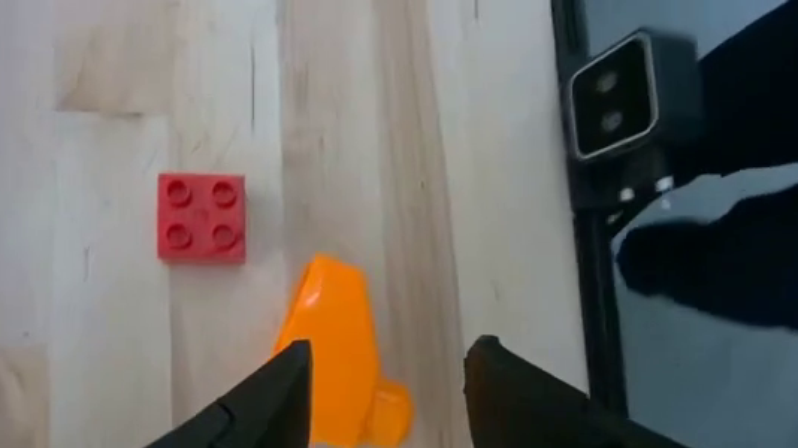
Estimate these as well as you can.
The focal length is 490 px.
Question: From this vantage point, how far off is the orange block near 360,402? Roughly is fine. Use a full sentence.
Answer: Looking through the camera, the orange block near 360,402 is about 172 mm away.

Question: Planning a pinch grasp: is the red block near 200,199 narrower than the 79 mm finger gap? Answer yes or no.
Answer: yes

